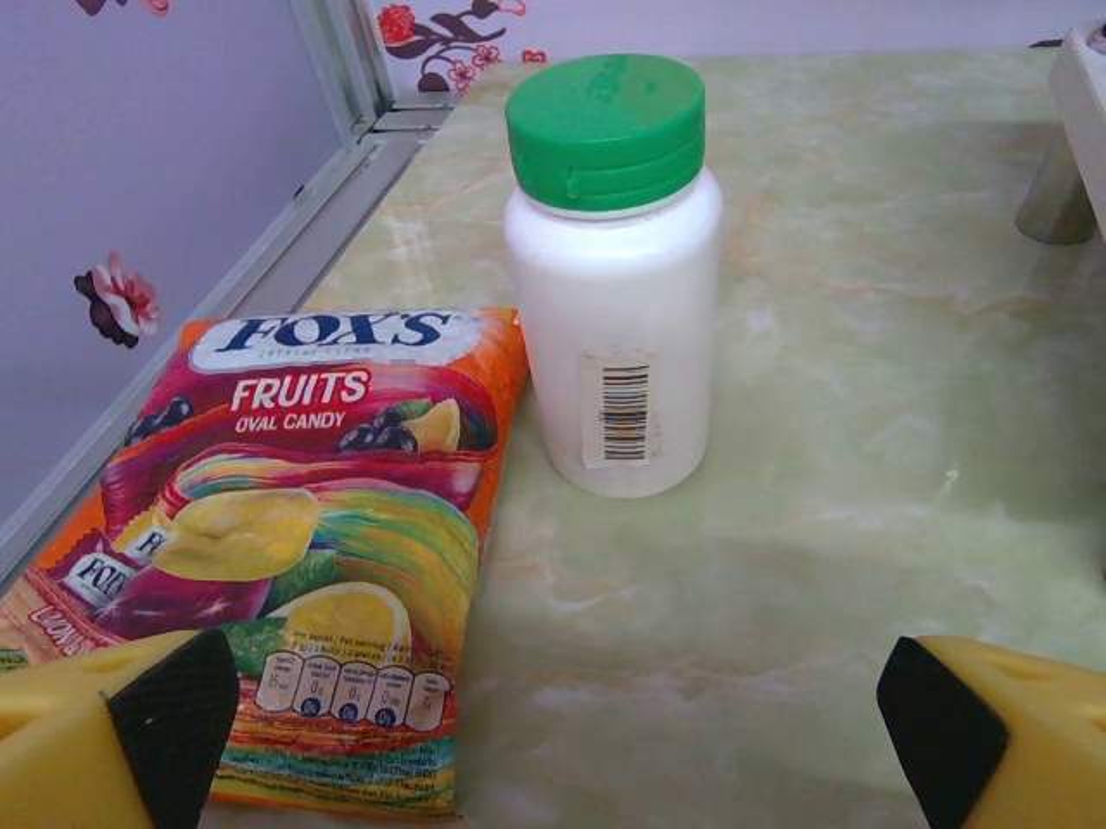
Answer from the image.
The overall length of the white bottle at (616,292) works out to 110 millimetres.
Edge to edge, the white bottle at (616,292) spans 45 millimetres.
Between the candy packet at (292,536) and the white bottle at (616,292), the lens is nearest to the white bottle.
